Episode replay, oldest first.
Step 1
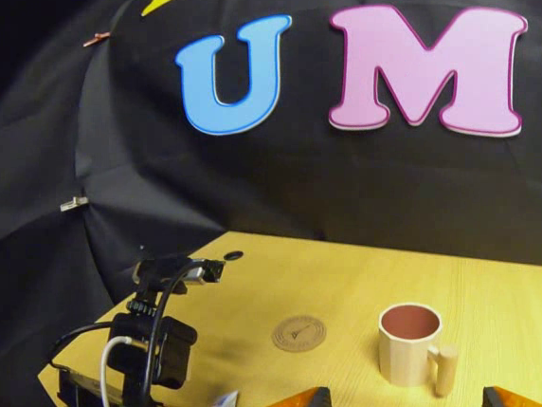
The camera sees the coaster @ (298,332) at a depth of forty-six centimetres.
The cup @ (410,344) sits twenty-six centimetres from the camera.
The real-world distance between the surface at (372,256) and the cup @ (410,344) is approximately forty-two centimetres.
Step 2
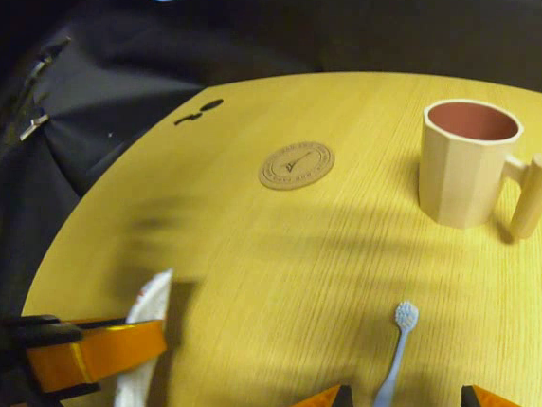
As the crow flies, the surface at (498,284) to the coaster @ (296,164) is twenty-seven centimetres.
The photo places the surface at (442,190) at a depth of twenty-one centimetres.
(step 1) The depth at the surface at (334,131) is sixty centimetres.
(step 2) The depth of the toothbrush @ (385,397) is fifteen centimetres.
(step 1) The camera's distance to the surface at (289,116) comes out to sixty-four centimetres.
